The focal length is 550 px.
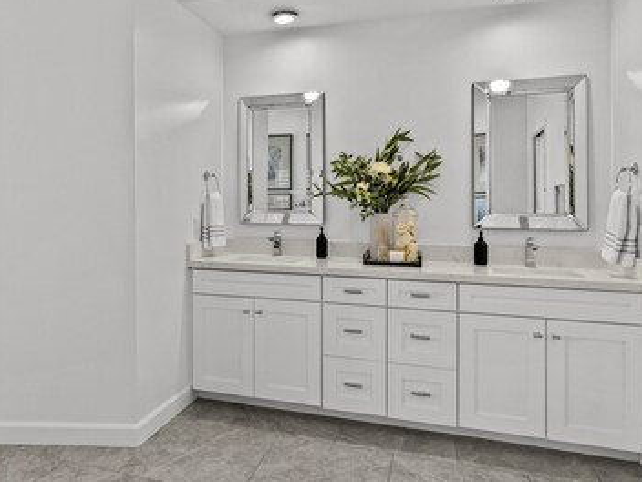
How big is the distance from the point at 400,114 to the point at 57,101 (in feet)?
6.58

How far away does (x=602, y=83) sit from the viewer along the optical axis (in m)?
3.23

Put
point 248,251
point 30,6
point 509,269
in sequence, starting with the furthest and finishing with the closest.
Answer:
1. point 248,251
2. point 509,269
3. point 30,6

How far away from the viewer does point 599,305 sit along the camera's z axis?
273 cm

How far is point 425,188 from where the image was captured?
136 inches

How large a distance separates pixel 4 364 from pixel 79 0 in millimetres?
1854

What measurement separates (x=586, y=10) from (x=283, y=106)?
1.80 m

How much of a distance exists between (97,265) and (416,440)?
73.7 inches

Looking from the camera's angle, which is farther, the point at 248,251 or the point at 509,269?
the point at 248,251

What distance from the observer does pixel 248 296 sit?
3.19 m

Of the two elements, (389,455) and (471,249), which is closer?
(389,455)

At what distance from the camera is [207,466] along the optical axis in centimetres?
255

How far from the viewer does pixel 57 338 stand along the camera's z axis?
2648 millimetres

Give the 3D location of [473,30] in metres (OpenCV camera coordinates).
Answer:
(0.88, -1.25, 3.37)

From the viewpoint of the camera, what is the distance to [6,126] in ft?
8.43

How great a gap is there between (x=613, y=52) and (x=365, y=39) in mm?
1358

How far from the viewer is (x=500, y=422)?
9.43ft

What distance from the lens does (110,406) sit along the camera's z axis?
106 inches

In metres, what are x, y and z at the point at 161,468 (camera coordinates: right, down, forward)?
(-0.74, 1.05, 2.50)

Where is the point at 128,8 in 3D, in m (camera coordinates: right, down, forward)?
(-0.96, -1.16, 2.63)

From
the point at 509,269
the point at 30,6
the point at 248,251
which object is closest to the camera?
the point at 30,6

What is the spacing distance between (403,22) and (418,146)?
2.53ft

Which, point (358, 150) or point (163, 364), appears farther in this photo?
point (358, 150)
